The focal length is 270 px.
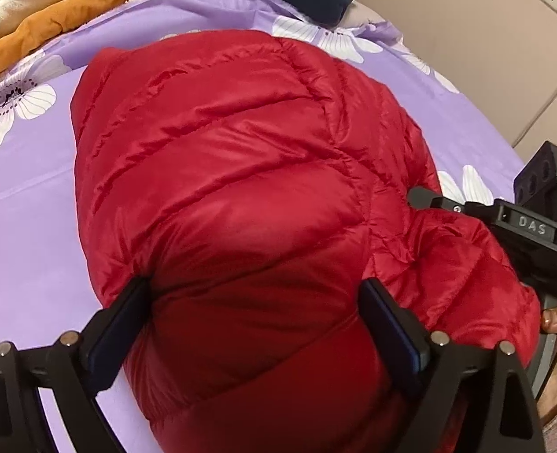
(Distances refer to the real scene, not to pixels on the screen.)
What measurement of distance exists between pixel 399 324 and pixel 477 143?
0.414 m

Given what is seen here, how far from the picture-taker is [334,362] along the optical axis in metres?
0.085

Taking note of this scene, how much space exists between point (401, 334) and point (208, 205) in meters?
0.077

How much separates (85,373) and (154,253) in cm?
5.0

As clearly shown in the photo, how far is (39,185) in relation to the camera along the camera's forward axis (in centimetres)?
18.4

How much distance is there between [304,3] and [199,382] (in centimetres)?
52.0

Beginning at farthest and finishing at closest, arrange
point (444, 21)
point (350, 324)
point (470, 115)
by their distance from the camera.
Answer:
1. point (444, 21)
2. point (470, 115)
3. point (350, 324)

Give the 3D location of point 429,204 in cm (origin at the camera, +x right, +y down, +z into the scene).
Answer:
(10.4, -1.3, 16.4)

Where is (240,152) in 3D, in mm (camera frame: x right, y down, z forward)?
(-14, -27, 94)

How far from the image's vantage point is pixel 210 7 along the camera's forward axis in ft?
1.024

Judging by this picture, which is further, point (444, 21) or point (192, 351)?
point (444, 21)

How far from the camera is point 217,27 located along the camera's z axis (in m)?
0.351

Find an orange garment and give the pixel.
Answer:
(50, 26)

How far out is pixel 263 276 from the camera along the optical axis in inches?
3.54

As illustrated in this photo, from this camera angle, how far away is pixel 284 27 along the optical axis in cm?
37.9

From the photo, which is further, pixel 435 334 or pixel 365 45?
pixel 365 45

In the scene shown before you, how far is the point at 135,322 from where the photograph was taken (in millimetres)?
85

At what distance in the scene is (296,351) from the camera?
0.287ft
